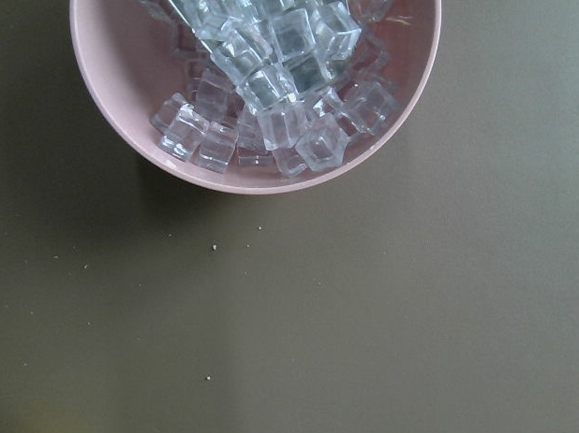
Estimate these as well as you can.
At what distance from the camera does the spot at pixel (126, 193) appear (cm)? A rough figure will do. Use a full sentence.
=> The distance between the lens and the spot at pixel (126, 193) is 33 centimeters.
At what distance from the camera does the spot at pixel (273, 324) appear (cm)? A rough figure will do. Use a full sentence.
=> The distance between the lens and the spot at pixel (273, 324) is 33 centimeters.
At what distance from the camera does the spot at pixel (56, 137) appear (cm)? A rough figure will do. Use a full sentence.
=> The distance between the lens and the spot at pixel (56, 137) is 33 centimeters.
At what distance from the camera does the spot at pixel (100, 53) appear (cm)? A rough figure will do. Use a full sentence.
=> The distance between the lens and the spot at pixel (100, 53) is 25 centimeters.
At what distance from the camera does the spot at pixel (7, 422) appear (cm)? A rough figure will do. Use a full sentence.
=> The distance between the lens and the spot at pixel (7, 422) is 33 centimeters.
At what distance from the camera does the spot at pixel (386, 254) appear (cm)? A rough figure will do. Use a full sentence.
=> The distance between the lens and the spot at pixel (386, 254) is 33 centimeters.
